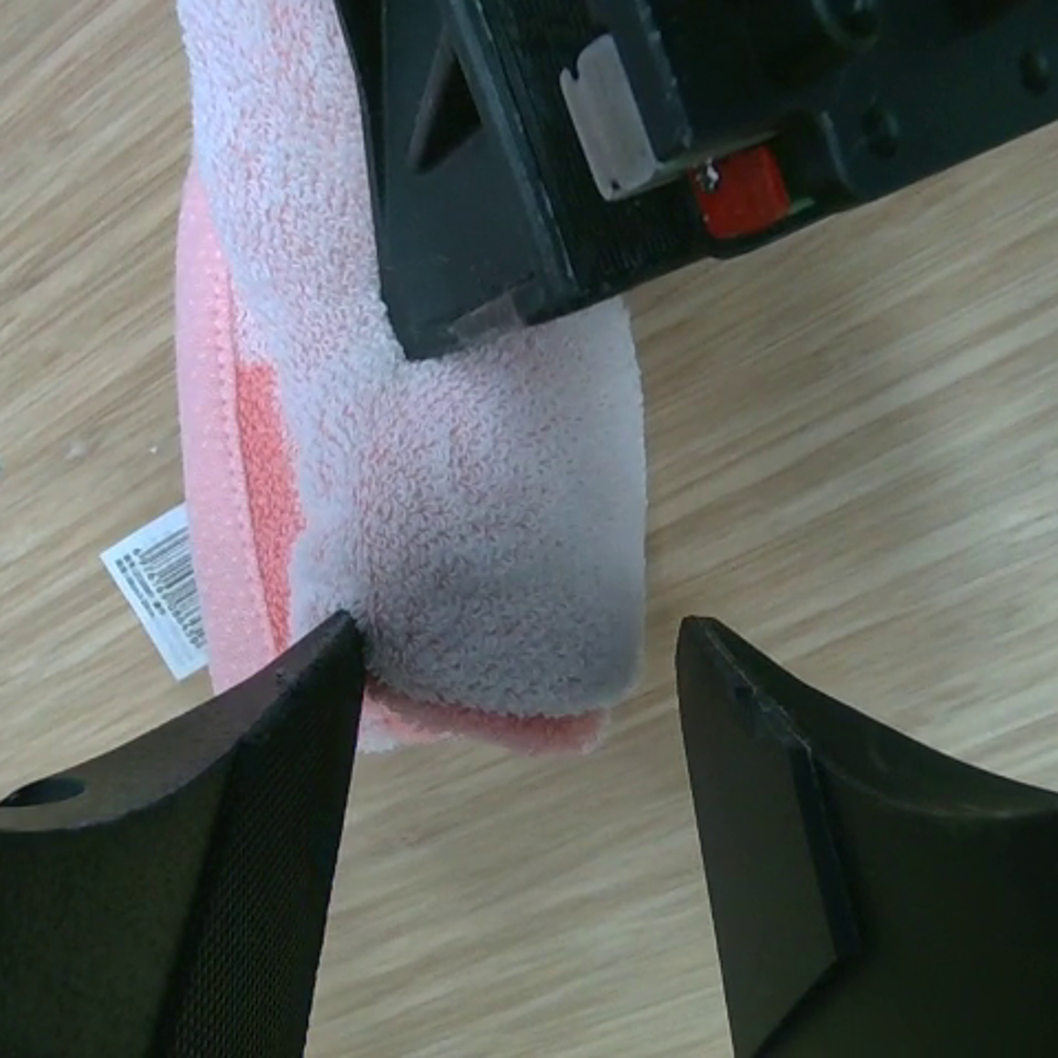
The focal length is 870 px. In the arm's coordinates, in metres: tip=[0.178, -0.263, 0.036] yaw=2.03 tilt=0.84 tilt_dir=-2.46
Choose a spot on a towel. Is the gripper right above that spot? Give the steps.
Towel: pixel (450, 501)
Going straight down, the gripper lands at: (529, 639)
Gap right in the image ~ -0.005 m
Gap up in the image ~ 0.024 m
Image right, in the arm's axes = (cos(yaw), sin(yaw)) = (cos(2.03), sin(2.03)) = (-0.443, 0.896)
Image up, in the arm's axes = (-sin(yaw), cos(yaw)) = (-0.896, -0.443)
Move = gap right * image right + gap up * image up = -0.005 * (-0.443, 0.896) + 0.024 * (-0.896, -0.443) = (-0.019, -0.015) m
New position = tip + move = (0.178, -0.263) + (-0.019, -0.015) = (0.159, -0.278) m
Length of the move = sqrt((-0.019)**2 + (-0.015)**2) = 0.024 m
Lined up (within 0.02 m)? 0.024 >= 0.02, so no
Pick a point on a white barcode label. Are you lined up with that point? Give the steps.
White barcode label: pixel (153, 563)
Going straight down, the gripper lands at: (529, 639)
Gap right in the image ~ -0.095 m
Gap up in the image ~ 0.008 m
Image right, in the arm's axes = (cos(yaw), sin(yaw)) = (cos(2.03), sin(2.03)) = (-0.443, 0.896)
Image up, in the arm's axes = (-sin(yaw), cos(yaw)) = (-0.896, -0.443)
Move = gap right * image right + gap up * image up = -0.095 * (-0.443, 0.896) + 0.008 * (-0.896, -0.443) = (0.035, -0.089) m
New position = tip + move = (0.178, -0.263) + (0.035, -0.089) = (0.213, -0.352) m
Length of the move = sqrt(0.035**2 + (-0.089)**2) = 0.096 m
Lined up (within 0.02 m)? 0.096 >= 0.02, so no
